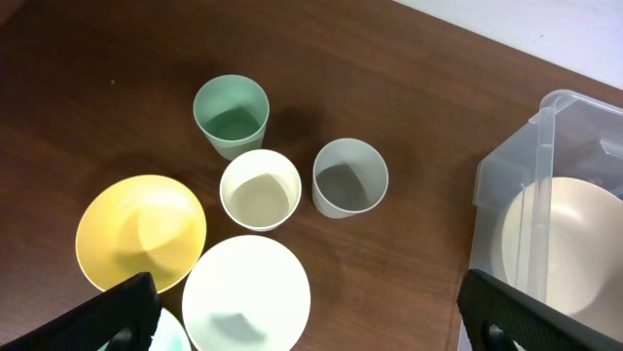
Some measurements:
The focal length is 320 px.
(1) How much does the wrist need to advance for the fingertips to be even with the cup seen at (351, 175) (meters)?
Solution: 0.276 m in the pointing direction.
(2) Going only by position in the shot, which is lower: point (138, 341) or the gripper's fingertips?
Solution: Point (138, 341) is lower in the shot.
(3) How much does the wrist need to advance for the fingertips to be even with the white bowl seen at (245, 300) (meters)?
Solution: 0.174 m in the pointing direction.
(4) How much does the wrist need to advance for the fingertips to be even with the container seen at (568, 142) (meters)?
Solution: 0.270 m in the pointing direction.
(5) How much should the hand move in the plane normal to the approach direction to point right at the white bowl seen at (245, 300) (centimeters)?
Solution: It's 7.1 cm to the left and 19.7 cm down.
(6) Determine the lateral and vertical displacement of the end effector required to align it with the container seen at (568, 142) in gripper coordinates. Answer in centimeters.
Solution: The alignment correction needed for the container seen at (568, 142) in gripper coordinates is 29.4 cm to the right and 5.1 cm down.
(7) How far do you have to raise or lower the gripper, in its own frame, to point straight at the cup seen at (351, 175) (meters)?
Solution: The up/down move of the end effector in its own frame that lines it up with the cup seen at (351, 175) is 0.097 m down.
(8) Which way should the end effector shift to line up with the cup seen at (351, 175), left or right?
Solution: Going by the photo, right.
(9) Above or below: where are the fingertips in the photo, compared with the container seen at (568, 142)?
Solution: The fingertips appear below the container seen at (568, 142) in the photo.
